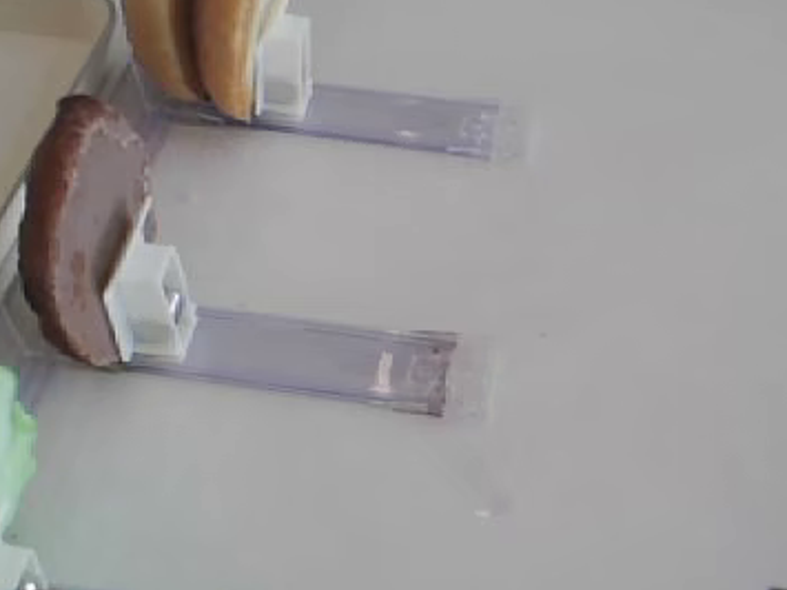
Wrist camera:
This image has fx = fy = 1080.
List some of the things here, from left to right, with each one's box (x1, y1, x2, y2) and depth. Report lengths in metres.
- toy burger bun: [18, 95, 151, 366], 0.352 m
- white plastic clip: [104, 200, 197, 362], 0.388 m
- clear plastic strip: [129, 306, 459, 417], 0.413 m
- clear plastic strip: [137, 73, 525, 162], 0.498 m

